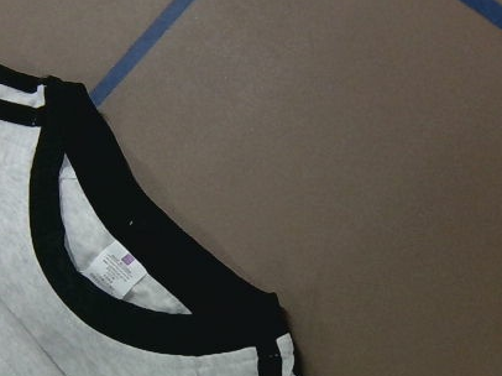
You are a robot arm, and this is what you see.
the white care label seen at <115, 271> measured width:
2.4 cm
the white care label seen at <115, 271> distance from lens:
30.3 cm
